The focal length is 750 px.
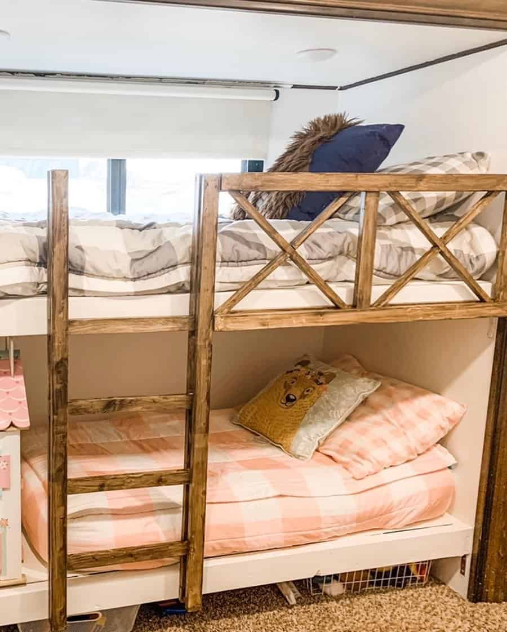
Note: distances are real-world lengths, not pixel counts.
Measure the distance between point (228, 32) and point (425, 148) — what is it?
890 mm

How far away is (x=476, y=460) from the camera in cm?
255

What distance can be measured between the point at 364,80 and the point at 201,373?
1809 millimetres

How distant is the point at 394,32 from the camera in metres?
2.37

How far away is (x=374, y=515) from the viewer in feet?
8.01

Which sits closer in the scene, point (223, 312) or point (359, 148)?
point (223, 312)

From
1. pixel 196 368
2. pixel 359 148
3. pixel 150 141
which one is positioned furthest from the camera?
pixel 150 141

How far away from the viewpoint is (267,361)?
3.30m

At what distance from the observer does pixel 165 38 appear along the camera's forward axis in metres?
2.48

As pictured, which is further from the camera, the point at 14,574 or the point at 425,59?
the point at 425,59

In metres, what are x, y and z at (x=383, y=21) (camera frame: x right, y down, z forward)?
(0.35, -0.79, 2.01)

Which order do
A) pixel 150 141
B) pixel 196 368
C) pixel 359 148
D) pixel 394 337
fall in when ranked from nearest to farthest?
pixel 196 368 → pixel 359 148 → pixel 394 337 → pixel 150 141

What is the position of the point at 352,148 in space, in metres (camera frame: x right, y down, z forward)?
(0.33, -0.56, 2.50)

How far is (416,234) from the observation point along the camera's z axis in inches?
90.5

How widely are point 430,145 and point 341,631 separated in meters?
1.72

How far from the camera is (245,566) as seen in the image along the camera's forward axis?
7.39 feet

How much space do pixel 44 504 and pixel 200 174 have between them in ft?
3.43

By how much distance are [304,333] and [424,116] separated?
107 cm

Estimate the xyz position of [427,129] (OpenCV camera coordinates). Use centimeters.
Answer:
(65, -70, 281)

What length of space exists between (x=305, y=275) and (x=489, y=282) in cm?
66

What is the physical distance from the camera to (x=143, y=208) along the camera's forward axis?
12.3 ft

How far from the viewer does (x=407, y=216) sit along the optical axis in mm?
2238

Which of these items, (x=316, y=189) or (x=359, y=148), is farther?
(x=359, y=148)
